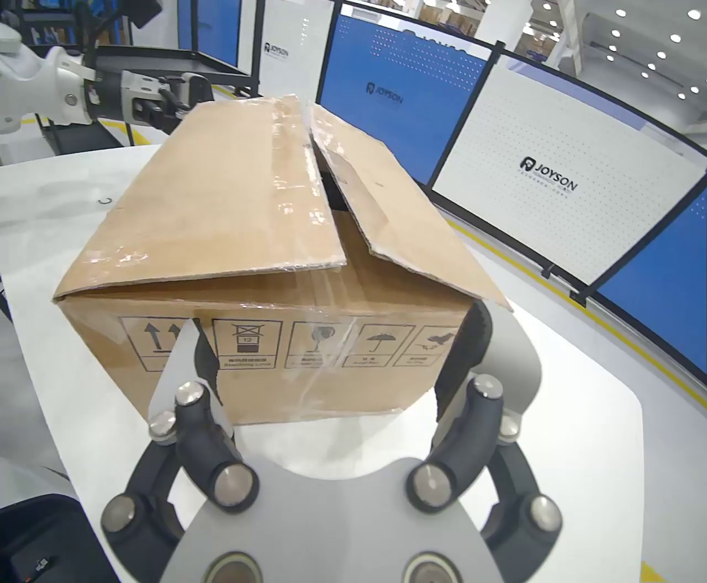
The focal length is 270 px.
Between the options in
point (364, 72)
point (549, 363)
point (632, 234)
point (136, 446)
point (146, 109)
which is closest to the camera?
point (136, 446)

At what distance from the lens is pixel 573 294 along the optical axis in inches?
78.83

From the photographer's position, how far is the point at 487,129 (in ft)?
6.493

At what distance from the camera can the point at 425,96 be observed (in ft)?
7.007

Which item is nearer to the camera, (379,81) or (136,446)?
(136,446)

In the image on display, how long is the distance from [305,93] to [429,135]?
4.710 ft

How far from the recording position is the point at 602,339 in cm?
169.9

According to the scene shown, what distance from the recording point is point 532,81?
66.87 inches

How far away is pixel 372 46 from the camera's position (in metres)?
2.178

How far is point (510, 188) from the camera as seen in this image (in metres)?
2.043

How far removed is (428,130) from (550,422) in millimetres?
2474

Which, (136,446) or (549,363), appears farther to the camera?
(549,363)

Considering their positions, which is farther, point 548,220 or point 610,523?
point 548,220

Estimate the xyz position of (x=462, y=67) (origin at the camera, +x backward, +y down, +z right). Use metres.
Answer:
(-1.904, -1.647, 0.853)

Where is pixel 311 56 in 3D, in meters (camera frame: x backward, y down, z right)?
(-2.477, -2.237, -0.367)

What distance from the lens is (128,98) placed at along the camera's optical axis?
272 mm

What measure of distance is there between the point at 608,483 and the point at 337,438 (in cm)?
33.1

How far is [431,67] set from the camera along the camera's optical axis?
79.33 inches

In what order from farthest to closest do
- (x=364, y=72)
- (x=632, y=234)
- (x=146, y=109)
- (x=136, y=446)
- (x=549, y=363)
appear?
(x=364, y=72) → (x=632, y=234) → (x=549, y=363) → (x=146, y=109) → (x=136, y=446)

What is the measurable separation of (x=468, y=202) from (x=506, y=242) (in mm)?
473

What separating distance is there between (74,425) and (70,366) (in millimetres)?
58

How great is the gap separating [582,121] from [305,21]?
2504 millimetres

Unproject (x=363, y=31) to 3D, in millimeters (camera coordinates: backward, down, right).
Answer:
(-2159, -2187, 128)
